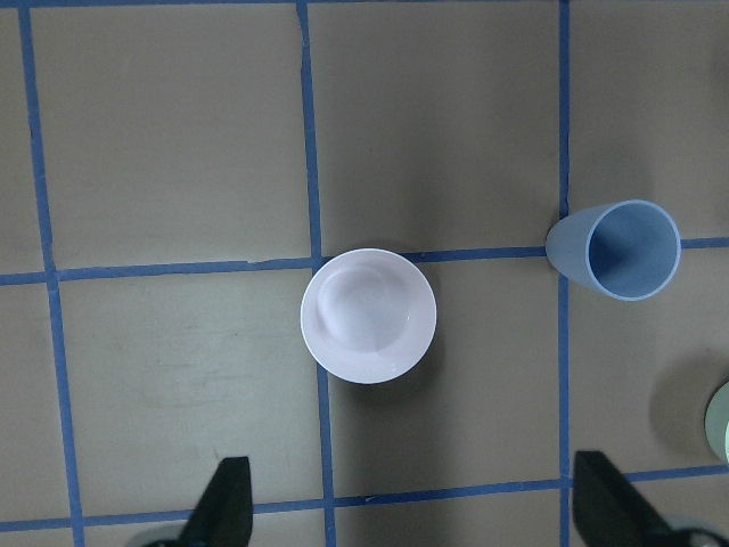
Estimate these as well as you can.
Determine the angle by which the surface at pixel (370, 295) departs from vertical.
approx. 88°
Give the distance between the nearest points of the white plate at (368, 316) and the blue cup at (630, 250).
approx. 11.1 cm
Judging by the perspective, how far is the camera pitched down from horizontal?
approx. 83°
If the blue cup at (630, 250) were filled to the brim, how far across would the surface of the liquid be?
approx. 7.2 cm
